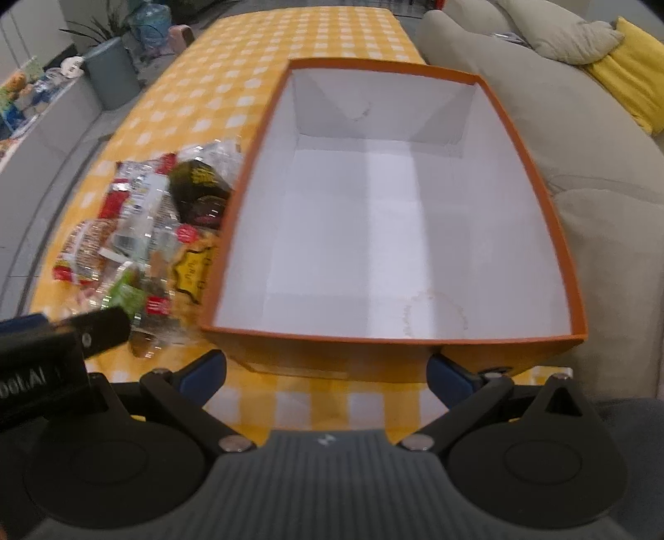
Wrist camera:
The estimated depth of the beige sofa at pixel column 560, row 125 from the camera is 16.7 in.
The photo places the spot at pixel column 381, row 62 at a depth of 10.3 in.
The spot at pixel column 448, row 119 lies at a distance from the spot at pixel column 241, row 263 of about 11.2 in.
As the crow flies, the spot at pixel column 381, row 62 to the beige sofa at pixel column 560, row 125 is 17.2 in.
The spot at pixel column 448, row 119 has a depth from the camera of 12.2 in.
